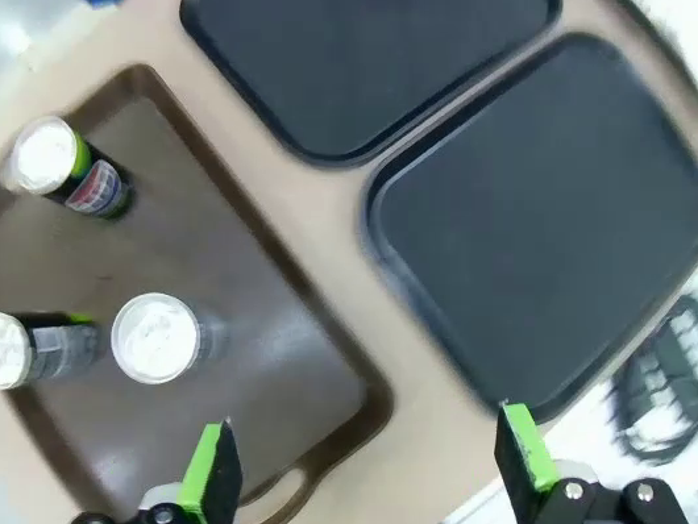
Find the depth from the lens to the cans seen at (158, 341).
Looks like 10.1 inches.
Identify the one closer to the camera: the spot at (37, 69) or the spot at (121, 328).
The spot at (121, 328) is closest.
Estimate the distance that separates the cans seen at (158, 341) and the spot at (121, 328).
I get 1.0 inches.
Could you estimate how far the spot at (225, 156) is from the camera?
Roughly 15.5 inches from the viewpoint.
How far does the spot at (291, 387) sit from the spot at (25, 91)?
Best guess: 15.9 inches.
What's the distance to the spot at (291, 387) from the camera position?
Maybe 14.7 inches.
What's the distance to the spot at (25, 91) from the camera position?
Roughly 15.5 inches from the viewpoint.
